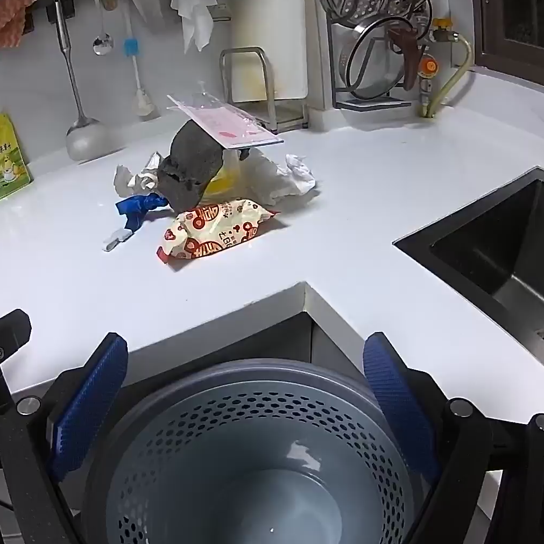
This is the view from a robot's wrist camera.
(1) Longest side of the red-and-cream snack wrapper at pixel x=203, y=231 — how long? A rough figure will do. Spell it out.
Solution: One hundred six millimetres.
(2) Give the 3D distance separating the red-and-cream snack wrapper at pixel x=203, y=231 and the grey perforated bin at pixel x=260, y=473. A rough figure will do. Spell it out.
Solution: Three hundred forty-seven millimetres.
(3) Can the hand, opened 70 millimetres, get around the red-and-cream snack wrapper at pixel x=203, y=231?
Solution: Yes.
